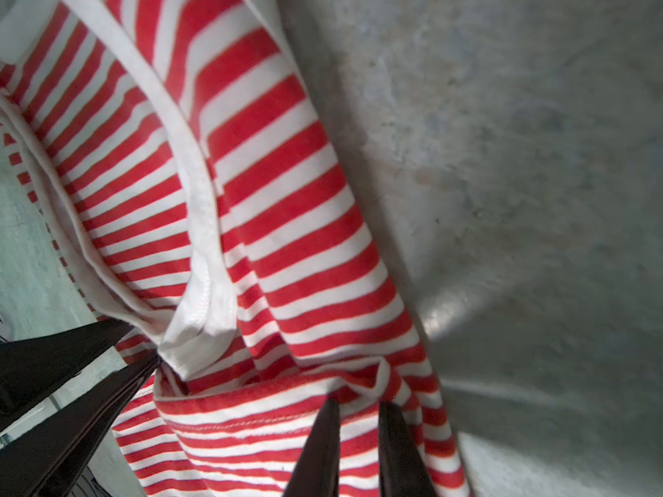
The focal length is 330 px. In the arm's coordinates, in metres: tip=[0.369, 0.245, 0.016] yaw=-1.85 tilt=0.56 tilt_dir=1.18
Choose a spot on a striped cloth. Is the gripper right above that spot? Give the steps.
Striped cloth: at (209, 432)
Where the gripper would land: (352, 418)
Gap right in the picture ≈ -0.059 m
Gap up in the picture ≈ -0.035 m
Picture right, in the arm's axes = (cos(yaw), sin(yaw)) = (cos(-1.85), sin(-1.85)) = (-0.276, -0.961)
Picture up, in the arm's axes = (-sin(yaw), cos(yaw)) = (0.961, -0.276)
Move = gap right × picture right + gap up × picture up = -0.059 × (-0.276, -0.961) + (-0.035) × (0.961, -0.276) = (-0.017, 0.066) m
New position = tip + move = (0.369, 0.245) + (-0.017, 0.066) = (0.352, 0.311) m
Distance to move = √((-0.017)² + 0.066²) = 0.068 m
Lined up (within 0.02 m)? 0.068 ≥ 0.02, so no
